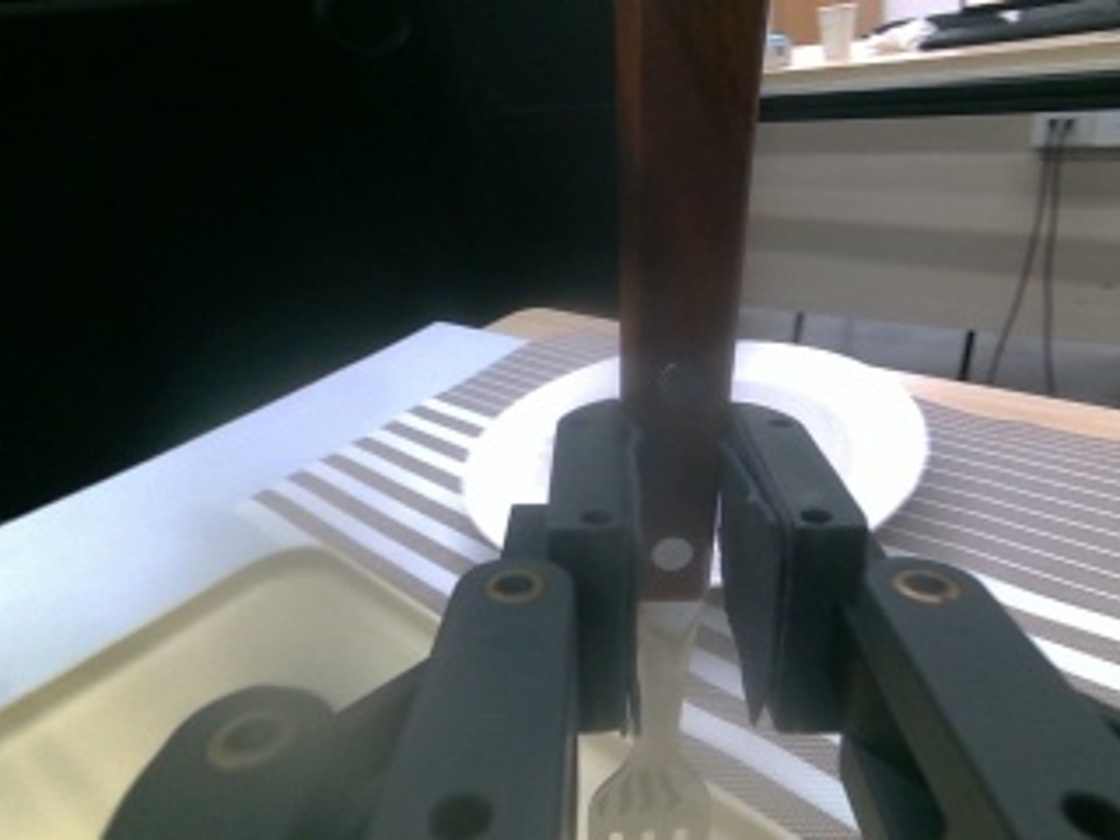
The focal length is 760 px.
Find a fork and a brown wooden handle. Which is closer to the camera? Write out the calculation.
Fork: at (649, 803), depth ≈ 12.6 cm
Brown wooden handle: at (691, 43), depth ≈ 7.0 cm
Comparison: 7.0 < 12.6
Answer: brown wooden handle
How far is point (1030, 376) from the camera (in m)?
1.437
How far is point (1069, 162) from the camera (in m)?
1.237
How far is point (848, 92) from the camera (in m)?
1.061
